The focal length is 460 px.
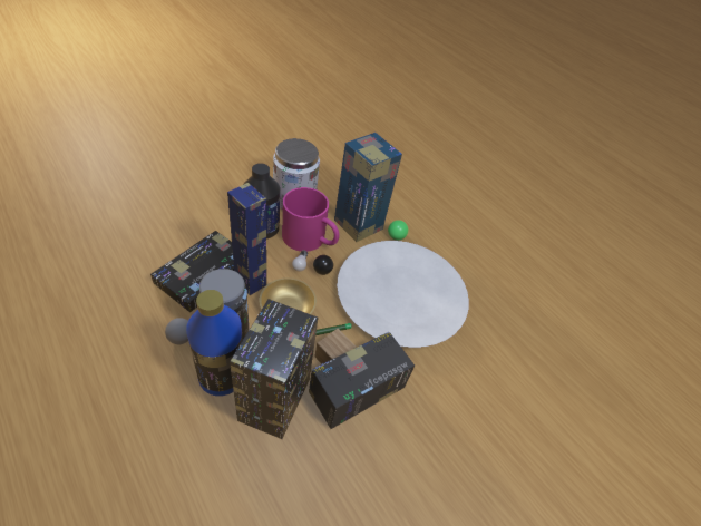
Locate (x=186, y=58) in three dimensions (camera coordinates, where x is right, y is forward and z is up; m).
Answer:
(-0.449, 1.272, 0.561)

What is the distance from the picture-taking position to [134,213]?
868 millimetres

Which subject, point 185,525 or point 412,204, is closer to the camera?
point 185,525

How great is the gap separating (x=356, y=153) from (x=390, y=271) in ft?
0.730

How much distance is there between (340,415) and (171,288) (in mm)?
338

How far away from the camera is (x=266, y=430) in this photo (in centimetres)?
62.5

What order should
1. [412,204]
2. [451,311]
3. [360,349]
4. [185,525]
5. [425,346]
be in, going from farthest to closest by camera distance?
[412,204] > [451,311] > [425,346] > [360,349] > [185,525]

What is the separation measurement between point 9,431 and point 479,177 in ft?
3.222

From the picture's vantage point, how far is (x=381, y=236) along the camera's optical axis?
2.997ft

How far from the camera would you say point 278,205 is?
2.726 ft

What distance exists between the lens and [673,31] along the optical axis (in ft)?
6.430

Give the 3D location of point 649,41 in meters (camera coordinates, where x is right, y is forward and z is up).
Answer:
(1.191, 1.840, 0.881)

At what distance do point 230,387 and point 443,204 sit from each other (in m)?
0.595

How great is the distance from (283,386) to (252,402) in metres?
0.087

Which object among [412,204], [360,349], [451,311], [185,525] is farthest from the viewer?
[412,204]

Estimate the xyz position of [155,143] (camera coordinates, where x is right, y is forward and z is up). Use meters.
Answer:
(-0.426, 1.013, 0.262)

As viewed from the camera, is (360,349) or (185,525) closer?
(185,525)

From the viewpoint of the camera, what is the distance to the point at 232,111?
113.1 cm

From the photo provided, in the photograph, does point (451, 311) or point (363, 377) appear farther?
point (451, 311)

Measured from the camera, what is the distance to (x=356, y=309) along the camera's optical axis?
2.535ft

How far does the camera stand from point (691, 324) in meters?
0.867

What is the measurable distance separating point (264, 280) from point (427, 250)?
312 mm

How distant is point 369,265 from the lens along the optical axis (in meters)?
0.847
